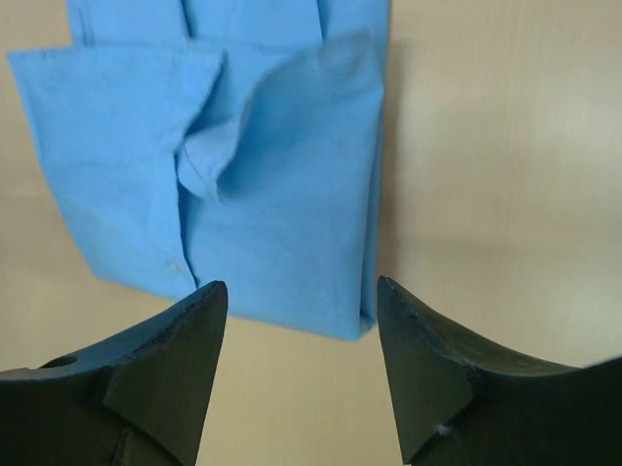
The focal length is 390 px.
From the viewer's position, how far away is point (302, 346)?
11.21 inches

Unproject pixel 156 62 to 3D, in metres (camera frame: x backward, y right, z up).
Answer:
(-0.270, -0.106, 0.117)

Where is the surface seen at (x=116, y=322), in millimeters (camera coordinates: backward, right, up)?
(-398, -199, -91)

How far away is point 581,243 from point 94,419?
224mm

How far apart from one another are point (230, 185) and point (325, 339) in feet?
0.408

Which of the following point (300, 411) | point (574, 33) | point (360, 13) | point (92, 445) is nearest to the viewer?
point (92, 445)

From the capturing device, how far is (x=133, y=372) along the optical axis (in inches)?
2.84

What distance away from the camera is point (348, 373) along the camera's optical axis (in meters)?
0.271

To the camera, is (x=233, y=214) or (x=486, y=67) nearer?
(x=486, y=67)

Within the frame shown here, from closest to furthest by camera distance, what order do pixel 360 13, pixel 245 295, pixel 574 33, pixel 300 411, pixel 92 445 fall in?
pixel 92 445 < pixel 574 33 < pixel 360 13 < pixel 245 295 < pixel 300 411

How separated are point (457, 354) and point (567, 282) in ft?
0.558

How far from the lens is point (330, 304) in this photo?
23.3 cm

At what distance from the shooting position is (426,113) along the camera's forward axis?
0.723 feet

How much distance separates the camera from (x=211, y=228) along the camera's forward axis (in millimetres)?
250

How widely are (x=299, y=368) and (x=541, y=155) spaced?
0.691 feet

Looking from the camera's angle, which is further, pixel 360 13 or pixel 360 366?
pixel 360 366

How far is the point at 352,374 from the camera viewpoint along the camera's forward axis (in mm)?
270

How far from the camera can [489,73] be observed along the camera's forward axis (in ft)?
0.663

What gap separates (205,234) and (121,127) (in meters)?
0.103

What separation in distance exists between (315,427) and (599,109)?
0.883 ft

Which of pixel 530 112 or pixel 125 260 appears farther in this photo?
pixel 125 260

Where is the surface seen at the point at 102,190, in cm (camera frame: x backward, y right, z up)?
(-28.4, -15.1, 3.1)

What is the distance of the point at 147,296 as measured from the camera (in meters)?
0.364
